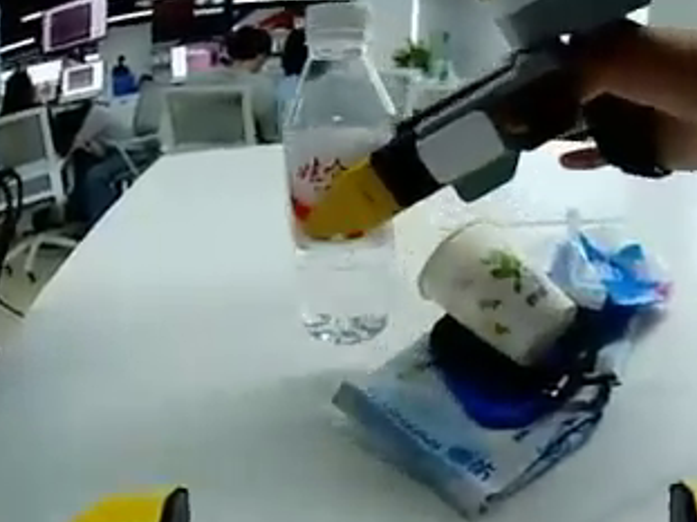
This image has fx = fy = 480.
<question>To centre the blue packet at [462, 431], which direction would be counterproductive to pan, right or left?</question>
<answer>left</answer>
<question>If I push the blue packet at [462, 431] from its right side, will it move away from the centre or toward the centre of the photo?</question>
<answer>toward the centre</answer>
